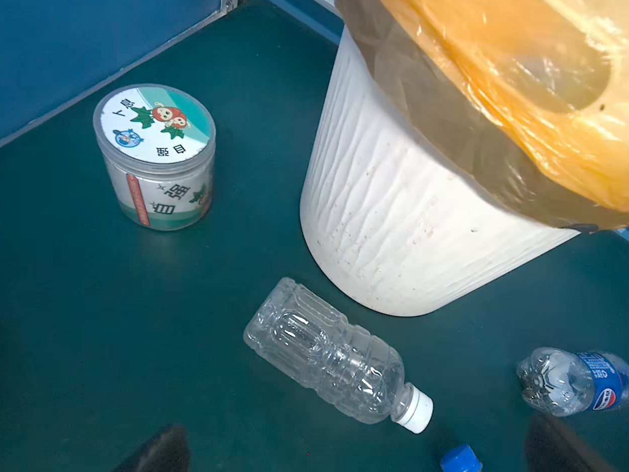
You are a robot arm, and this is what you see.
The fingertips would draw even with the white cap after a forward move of 11.7 cm.
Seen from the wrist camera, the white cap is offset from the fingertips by 5.2 cm right.
